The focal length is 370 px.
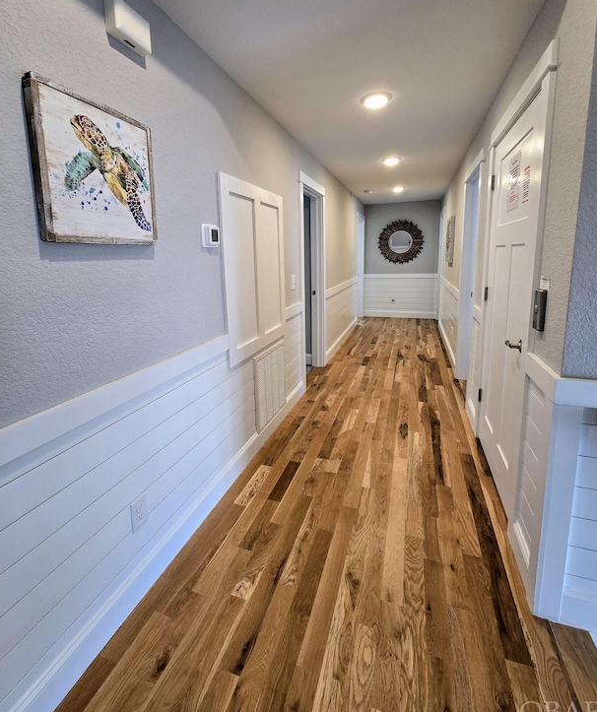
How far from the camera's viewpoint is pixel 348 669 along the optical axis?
1.25 m

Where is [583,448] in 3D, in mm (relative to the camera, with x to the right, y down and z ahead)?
(948, 307, 1265)

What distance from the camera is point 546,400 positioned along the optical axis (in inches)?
52.9

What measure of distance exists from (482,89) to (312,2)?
1382 mm

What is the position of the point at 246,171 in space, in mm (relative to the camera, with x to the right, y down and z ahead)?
(-325, -1150, 2304)

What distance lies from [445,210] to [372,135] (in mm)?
3289

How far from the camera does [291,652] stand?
51.2 inches

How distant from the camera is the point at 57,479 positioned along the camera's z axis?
1122 mm

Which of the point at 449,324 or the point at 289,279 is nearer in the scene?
the point at 289,279

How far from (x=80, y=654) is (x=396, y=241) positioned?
7772mm

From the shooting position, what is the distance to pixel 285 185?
9.83ft

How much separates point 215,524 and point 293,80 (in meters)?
2.49

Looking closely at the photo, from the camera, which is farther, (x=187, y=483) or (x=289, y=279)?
(x=289, y=279)

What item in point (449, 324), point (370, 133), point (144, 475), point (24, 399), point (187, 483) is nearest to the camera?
point (24, 399)

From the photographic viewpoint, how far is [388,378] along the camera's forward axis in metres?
4.10

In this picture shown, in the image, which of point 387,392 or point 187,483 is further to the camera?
point 387,392

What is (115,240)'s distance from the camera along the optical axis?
128 cm

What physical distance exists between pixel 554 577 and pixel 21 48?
234 cm

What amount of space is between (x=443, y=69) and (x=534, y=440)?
2005 mm

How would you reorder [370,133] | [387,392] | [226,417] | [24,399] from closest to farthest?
[24,399]
[226,417]
[370,133]
[387,392]

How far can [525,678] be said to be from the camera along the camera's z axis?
1.21 metres

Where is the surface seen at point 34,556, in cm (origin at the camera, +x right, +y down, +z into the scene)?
(-75, 57, 106)

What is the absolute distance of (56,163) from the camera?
1.05 metres
